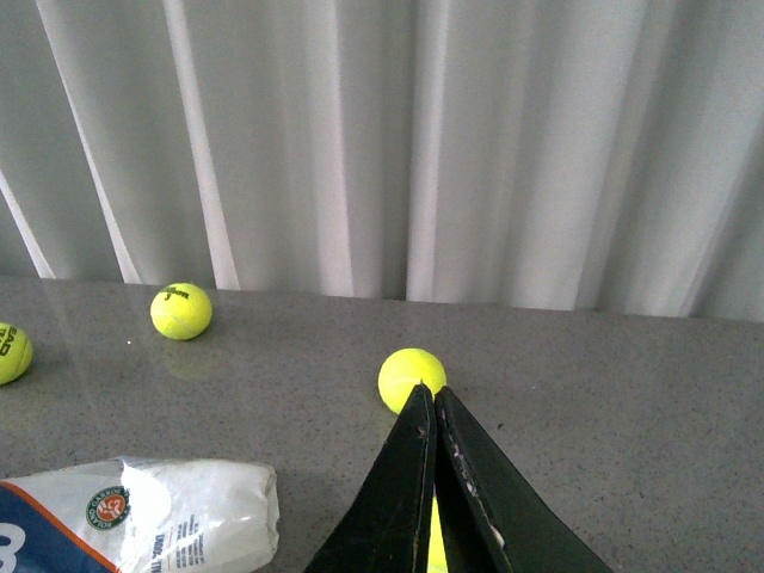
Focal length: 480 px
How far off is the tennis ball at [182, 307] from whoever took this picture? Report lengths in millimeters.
561 mm
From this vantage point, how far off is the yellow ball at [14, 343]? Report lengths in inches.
20.1 in
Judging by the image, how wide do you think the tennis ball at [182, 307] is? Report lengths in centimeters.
6.9 cm
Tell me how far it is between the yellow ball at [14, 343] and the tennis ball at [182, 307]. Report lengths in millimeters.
173 mm
